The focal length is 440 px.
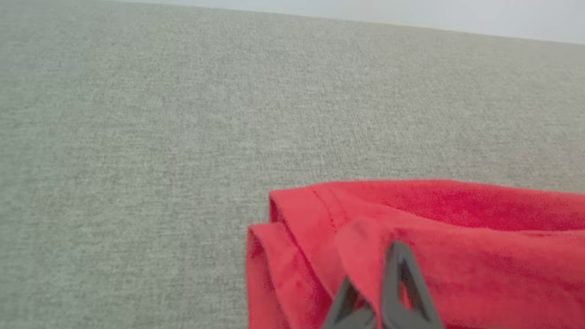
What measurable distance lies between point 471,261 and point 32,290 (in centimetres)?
13.2

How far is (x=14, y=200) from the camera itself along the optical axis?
166 millimetres

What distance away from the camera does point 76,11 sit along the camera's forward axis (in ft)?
1.01

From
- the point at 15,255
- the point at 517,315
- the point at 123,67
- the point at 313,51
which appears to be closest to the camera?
the point at 517,315

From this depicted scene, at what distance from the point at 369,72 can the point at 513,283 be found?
168mm

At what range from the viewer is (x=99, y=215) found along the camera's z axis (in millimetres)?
162

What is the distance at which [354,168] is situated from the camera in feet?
0.62

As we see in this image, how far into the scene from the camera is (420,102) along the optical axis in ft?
0.79

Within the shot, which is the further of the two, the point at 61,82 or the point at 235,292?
the point at 61,82

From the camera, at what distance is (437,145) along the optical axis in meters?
0.21

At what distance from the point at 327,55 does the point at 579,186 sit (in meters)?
0.16

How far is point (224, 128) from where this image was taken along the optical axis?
20.5 centimetres

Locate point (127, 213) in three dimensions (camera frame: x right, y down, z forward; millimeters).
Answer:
(-57, 18, 163)

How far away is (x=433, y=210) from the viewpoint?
0.15 m

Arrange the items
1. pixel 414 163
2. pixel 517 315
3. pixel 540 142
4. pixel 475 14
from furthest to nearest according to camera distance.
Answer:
1. pixel 475 14
2. pixel 540 142
3. pixel 414 163
4. pixel 517 315

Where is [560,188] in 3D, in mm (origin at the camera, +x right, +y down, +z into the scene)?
(126, 9, 188)

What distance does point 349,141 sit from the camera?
0.671 feet

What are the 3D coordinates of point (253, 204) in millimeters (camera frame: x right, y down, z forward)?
(-14, 15, 169)

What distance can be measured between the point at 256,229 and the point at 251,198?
0.02m

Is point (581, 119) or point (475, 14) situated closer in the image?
point (581, 119)

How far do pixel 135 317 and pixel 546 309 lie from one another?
0.13 meters

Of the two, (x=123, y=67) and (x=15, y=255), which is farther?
(x=123, y=67)

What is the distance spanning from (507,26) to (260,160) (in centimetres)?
47.2
